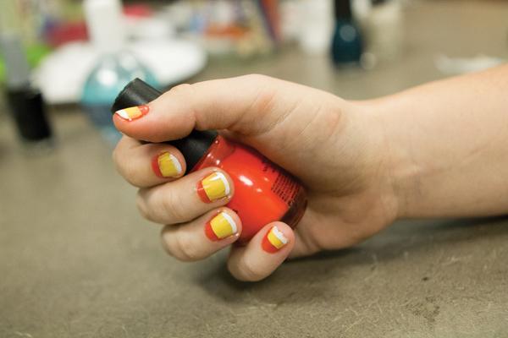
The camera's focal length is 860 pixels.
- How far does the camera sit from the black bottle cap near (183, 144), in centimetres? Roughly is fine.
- Close to 29 cm.
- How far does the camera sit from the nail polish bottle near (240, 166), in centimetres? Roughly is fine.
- Close to 29 cm.
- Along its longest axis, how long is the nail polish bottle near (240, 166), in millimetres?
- I'd put the nail polish bottle near (240, 166) at 73 mm.
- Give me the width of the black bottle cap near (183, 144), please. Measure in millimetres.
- Close to 16 mm.
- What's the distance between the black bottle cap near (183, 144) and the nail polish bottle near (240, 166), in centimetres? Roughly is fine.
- ~2 cm
